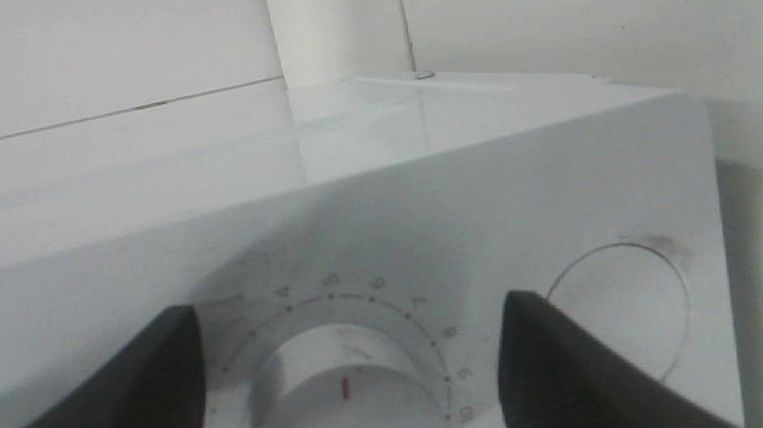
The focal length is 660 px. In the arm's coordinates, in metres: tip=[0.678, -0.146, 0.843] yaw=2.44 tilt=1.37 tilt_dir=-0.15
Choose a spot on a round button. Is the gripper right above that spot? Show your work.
Round button: at (616, 307)
Spot straight below the gripper: (336, 346)
Offset right in the image ≈ 0.000 m
Offset up in the image ≈ -0.013 m, after correcting for the viewing angle (in raw pixels, the point is above the landing spot)
Image right, in the arm's axes = (cos(yaw), sin(yaw)) = (cos(2.44), sin(2.44)) = (-0.764, 0.645)
Image up, in the arm's axes = (-sin(yaw), cos(yaw)) = (-0.645, -0.764)
Move = offset right · image right + offset up · image up = 0.000 · (-0.764, 0.645) + (-0.013) · (-0.645, -0.764) = (0.008, 0.010) m
New position = tip + move = (0.678, -0.146) + (0.008, 0.010) = (0.686, -0.136) m
Length of the move = √(0.008² + 0.010²) = 0.013 m
Lined up (within 0.02 m)? 0.013 < 0.02, so yes
